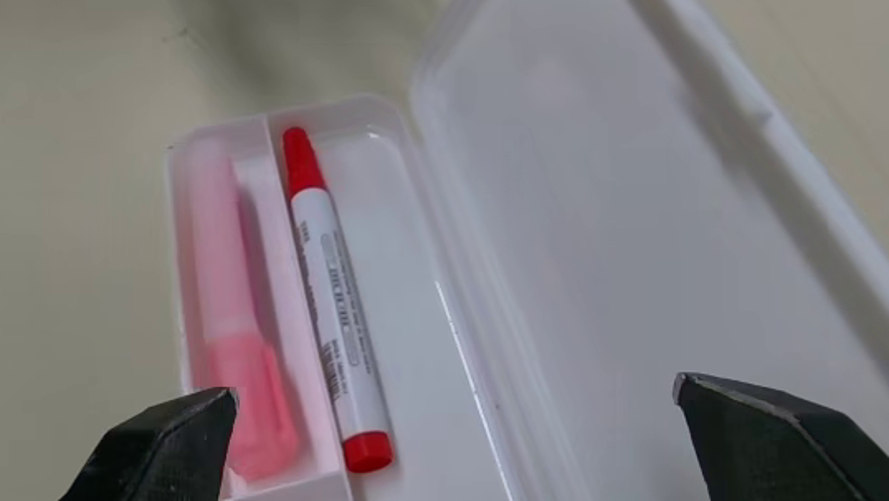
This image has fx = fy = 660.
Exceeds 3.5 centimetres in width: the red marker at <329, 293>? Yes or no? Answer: no
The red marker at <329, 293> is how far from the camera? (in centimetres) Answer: 20.9 centimetres
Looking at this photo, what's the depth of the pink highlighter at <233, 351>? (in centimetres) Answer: 19.3 centimetres
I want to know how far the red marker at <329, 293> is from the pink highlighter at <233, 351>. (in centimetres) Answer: 3.6 centimetres
